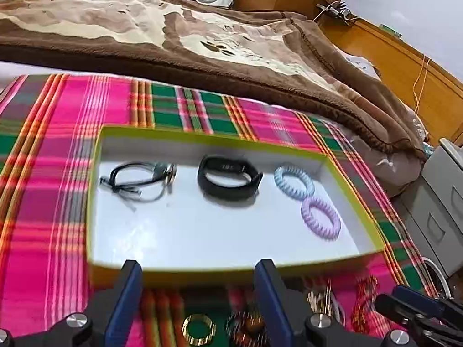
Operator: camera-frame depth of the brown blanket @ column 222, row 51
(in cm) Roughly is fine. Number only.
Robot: 88
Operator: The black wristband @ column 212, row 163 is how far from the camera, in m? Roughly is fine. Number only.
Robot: 0.29
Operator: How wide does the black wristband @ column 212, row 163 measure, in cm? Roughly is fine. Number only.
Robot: 6
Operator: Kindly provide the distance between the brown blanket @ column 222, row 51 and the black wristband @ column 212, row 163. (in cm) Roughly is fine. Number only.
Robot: 75
